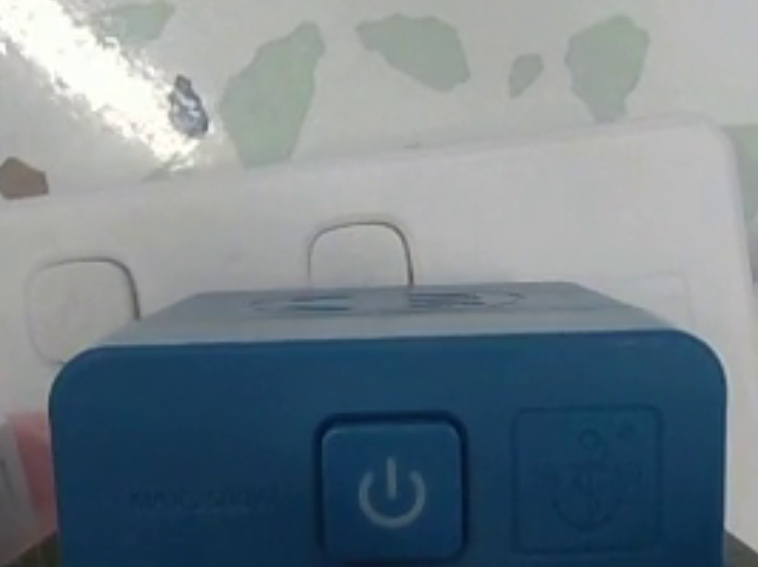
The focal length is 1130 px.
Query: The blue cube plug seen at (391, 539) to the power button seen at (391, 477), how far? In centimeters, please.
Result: 0.5 cm
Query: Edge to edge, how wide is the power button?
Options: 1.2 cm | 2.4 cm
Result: 1.2 cm
